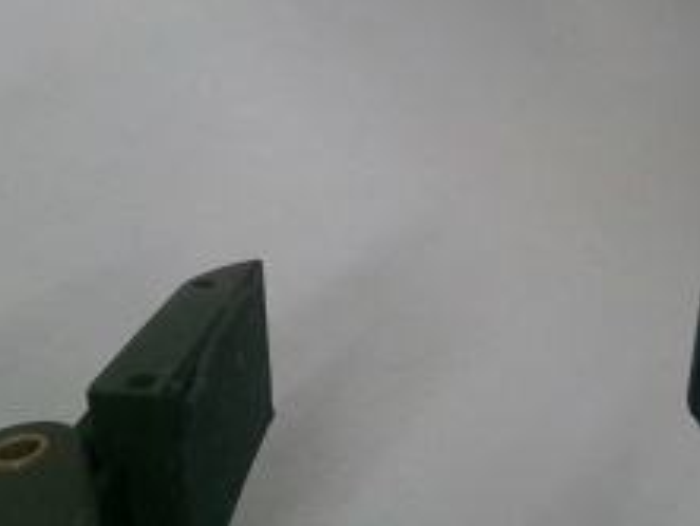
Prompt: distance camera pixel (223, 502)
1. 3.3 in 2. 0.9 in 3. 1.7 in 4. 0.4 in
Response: 1

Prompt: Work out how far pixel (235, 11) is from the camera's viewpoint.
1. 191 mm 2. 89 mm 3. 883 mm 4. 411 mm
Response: 1

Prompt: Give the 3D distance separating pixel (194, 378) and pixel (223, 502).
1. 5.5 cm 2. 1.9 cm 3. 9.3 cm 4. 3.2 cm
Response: 2

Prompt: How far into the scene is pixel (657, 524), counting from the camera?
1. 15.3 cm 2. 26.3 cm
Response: 1

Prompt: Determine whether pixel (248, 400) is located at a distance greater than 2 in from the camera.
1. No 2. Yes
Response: 2

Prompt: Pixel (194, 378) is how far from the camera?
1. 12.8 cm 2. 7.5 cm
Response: 2

